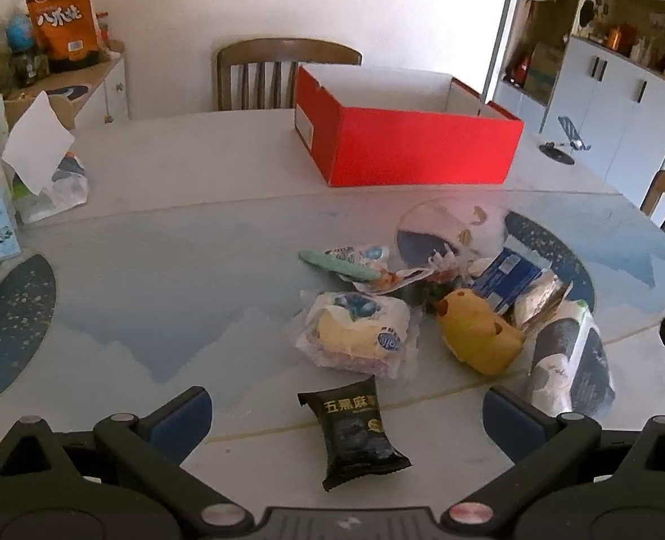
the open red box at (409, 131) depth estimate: 19 inches.
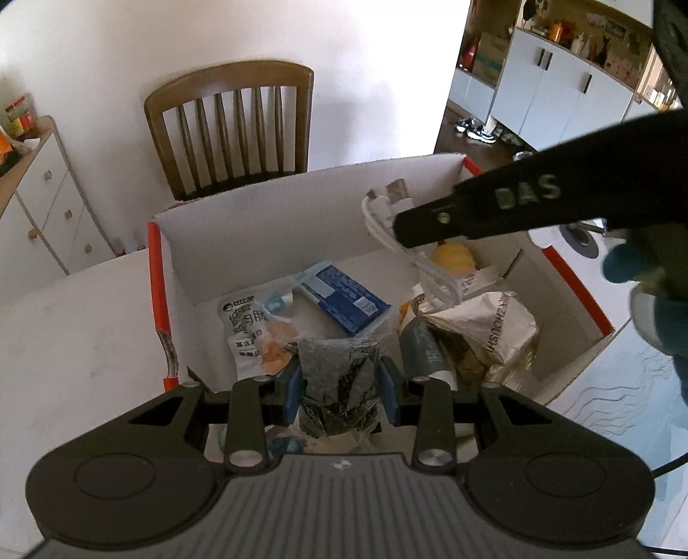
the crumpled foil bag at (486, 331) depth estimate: 7 inches.
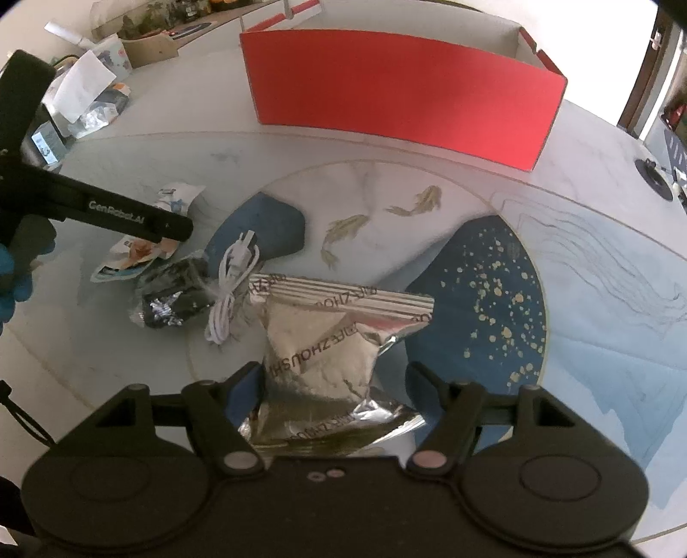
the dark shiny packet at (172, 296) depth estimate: 7 inches.
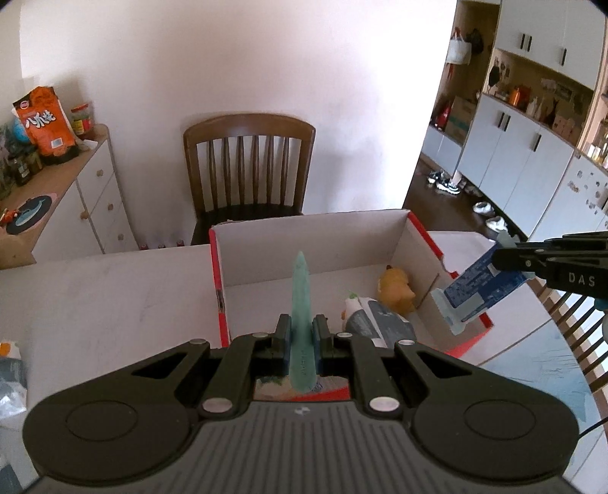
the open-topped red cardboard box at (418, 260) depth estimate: 15 inches.
